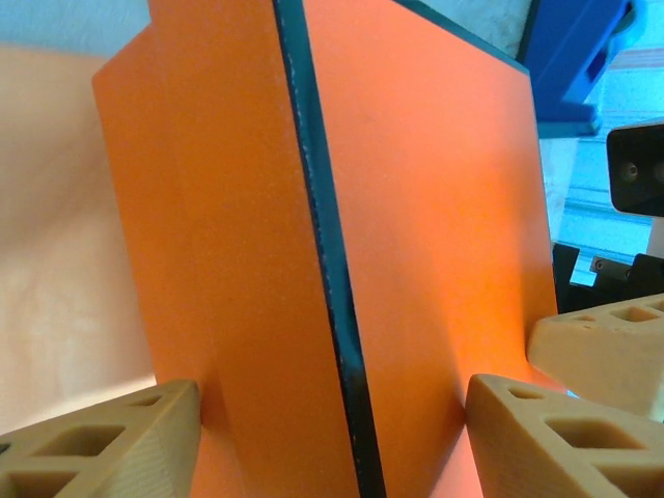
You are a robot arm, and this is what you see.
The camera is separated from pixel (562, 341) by 5in.
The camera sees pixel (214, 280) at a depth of 3in.
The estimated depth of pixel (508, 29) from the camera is 13in.
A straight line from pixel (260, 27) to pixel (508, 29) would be 13in long.
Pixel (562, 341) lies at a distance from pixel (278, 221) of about 4in.
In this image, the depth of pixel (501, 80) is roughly 5in.
